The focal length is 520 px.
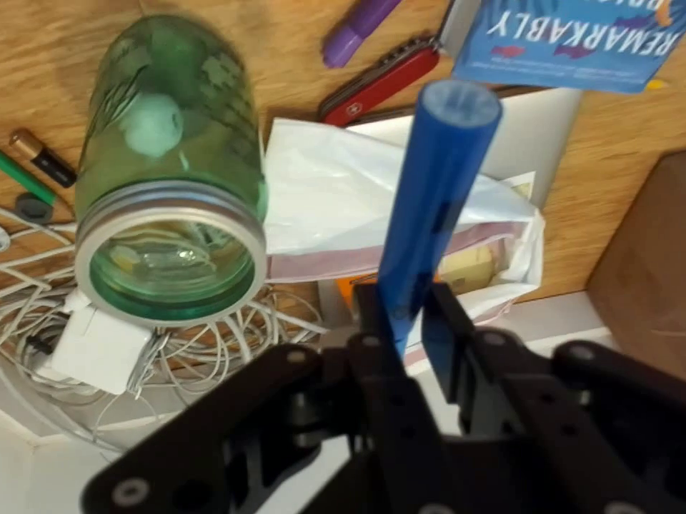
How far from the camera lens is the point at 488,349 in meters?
0.12

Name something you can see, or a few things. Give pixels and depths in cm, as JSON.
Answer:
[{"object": "green bottle", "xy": [171, 171], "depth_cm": 21.7}]

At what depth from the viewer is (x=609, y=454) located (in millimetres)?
83

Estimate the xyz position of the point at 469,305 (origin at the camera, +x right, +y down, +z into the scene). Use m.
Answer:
(0.118, 0.046, 0.505)

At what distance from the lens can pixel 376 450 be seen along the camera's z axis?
3.29 inches

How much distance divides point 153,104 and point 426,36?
7.86 inches

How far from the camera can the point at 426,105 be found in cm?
11.2

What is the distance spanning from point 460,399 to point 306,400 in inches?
1.65

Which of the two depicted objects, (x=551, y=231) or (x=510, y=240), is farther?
(x=551, y=231)

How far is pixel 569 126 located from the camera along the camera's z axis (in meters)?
0.43

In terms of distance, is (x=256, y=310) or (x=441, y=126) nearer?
(x=441, y=126)

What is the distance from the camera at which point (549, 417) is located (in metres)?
0.09

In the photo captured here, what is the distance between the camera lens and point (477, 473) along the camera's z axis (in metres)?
0.09

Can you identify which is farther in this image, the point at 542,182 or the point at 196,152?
the point at 542,182

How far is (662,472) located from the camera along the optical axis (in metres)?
0.11

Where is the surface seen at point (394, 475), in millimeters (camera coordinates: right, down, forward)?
(7, 32, 76)

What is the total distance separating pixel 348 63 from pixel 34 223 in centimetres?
26.8

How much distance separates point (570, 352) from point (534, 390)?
2.6 cm
